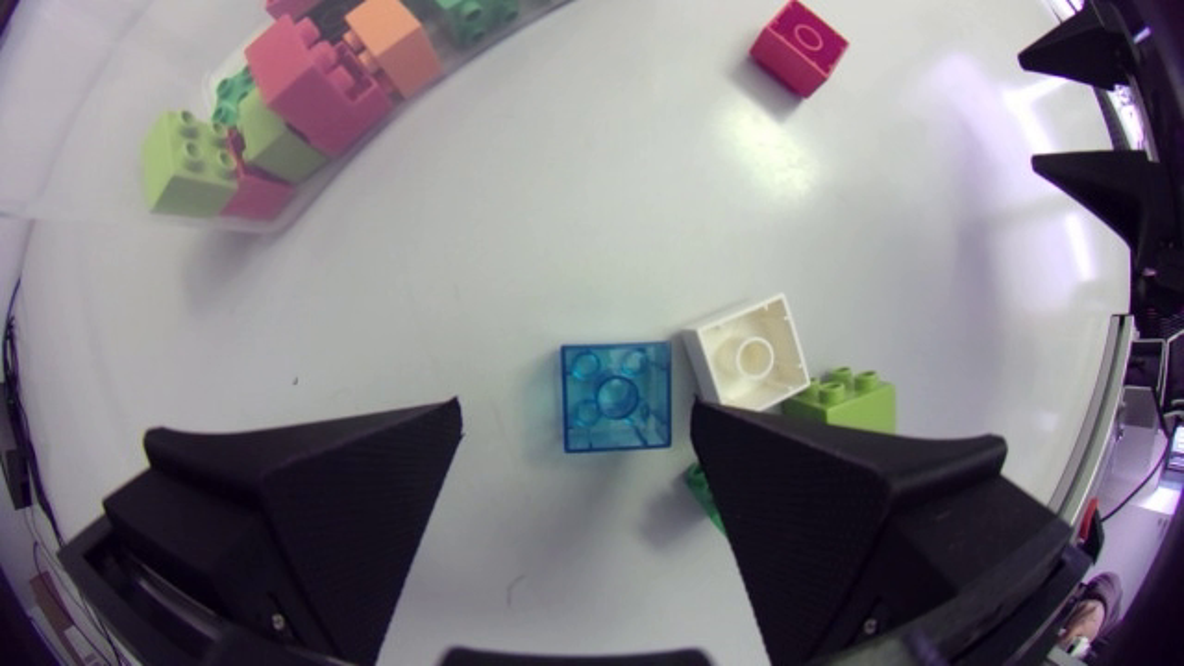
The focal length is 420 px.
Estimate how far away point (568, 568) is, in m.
0.136
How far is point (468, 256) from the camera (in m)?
0.142
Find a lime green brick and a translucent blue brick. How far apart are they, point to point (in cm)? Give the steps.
Lime green brick: pixel (848, 400), depth ≈ 11.0 cm
Translucent blue brick: pixel (615, 372), depth ≈ 12.1 cm
Difference across the image ≈ 7.6 cm
Depth difference = 12.1 − 11.0 = 1.1 cm
Straight-line distance = √(difference across the image² + depth difference²) = √(7.6² + 1.1²) = 7.7 cm
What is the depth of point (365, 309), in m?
0.141
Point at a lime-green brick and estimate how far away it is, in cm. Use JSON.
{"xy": [278, 150], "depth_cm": 10.5}
